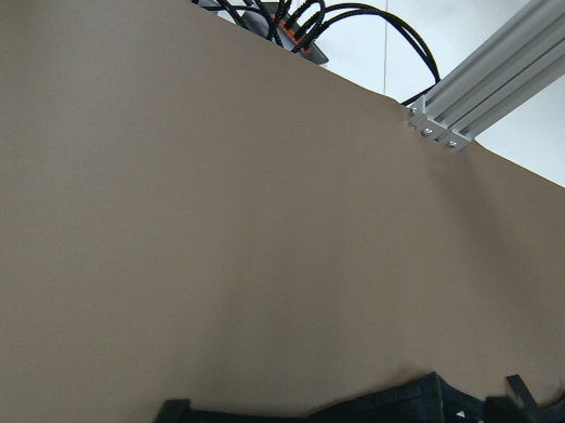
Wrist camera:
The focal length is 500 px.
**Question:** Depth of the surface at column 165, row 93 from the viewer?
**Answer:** Depth: 40.0 centimetres.

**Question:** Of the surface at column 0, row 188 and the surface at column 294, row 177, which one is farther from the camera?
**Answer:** Looks like the surface at column 294, row 177.

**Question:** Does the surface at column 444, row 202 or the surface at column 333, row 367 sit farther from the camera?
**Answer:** It would be the surface at column 444, row 202.

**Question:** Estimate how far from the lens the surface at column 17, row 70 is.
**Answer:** 35.1 centimetres or so.

